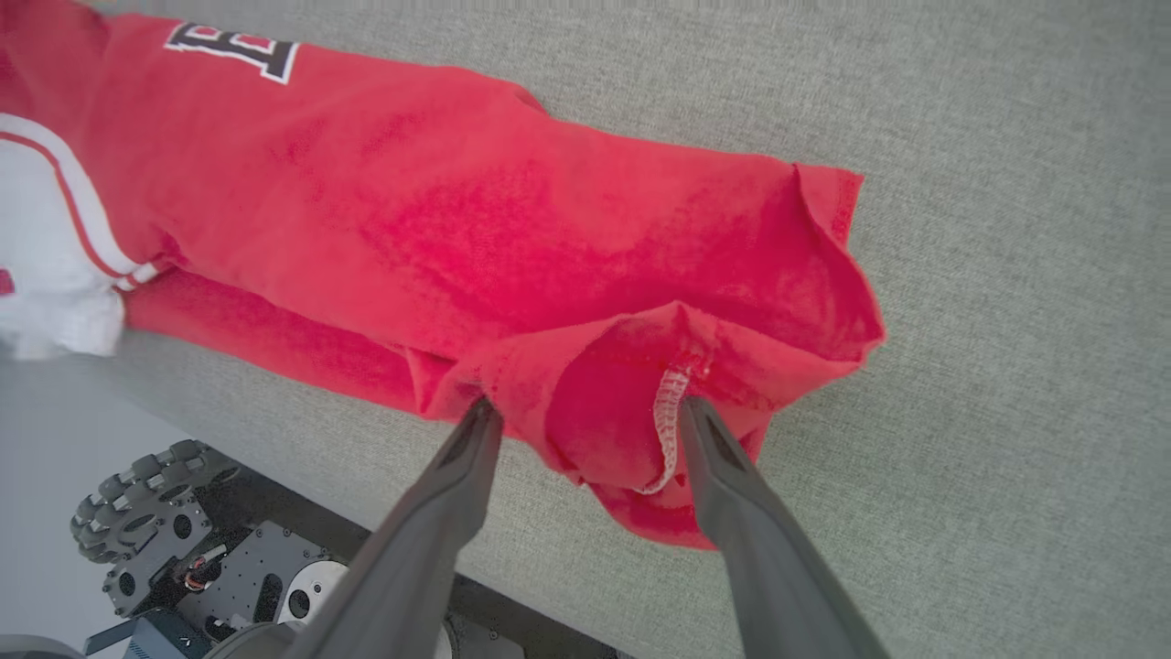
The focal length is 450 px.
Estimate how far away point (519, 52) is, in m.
0.166
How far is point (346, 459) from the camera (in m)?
0.195
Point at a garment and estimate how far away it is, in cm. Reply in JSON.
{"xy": [424, 245], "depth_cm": 14.2}
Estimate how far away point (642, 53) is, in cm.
15.7
